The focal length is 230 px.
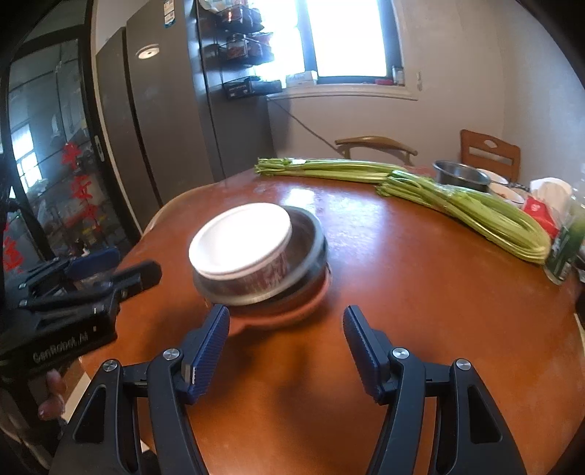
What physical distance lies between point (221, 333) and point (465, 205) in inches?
16.98

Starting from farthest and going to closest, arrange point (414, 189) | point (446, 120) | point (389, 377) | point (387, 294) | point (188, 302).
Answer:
1. point (446, 120)
2. point (414, 189)
3. point (188, 302)
4. point (387, 294)
5. point (389, 377)

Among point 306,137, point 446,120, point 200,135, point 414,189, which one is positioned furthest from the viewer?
point 306,137

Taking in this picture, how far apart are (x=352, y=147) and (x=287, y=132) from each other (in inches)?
16.84

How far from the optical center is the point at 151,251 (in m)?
0.382

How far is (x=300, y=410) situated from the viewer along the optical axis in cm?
15.8

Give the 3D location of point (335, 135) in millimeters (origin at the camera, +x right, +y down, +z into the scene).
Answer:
(289, -703, 1239)

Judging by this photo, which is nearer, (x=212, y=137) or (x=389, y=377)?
(x=389, y=377)

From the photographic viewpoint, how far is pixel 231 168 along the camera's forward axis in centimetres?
102.5

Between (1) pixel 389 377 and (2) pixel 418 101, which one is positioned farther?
(2) pixel 418 101

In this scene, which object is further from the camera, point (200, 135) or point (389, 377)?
point (200, 135)

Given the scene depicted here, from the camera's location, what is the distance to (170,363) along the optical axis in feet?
0.220

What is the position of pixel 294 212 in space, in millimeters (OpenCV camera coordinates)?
(6, -41, 245)

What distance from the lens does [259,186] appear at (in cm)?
56.5

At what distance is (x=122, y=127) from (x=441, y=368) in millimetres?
1553

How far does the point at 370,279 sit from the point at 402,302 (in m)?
0.052

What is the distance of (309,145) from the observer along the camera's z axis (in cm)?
133.6

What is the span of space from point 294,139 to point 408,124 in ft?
2.403

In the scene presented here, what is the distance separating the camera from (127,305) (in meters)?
0.272

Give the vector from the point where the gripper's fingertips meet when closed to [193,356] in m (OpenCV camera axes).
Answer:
(-0.037, 0.004, -0.056)

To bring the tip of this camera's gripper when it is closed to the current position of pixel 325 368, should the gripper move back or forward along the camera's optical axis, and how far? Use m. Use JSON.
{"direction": "forward", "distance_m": 0.059}

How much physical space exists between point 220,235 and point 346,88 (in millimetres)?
1285

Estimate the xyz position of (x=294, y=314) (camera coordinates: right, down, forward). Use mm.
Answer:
(5, 53, 182)

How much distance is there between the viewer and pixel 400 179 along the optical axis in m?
0.430

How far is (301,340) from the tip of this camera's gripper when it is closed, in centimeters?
10.4

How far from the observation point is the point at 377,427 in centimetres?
13.4

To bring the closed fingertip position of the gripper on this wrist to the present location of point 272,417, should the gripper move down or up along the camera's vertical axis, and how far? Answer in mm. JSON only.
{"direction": "down", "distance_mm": 108}
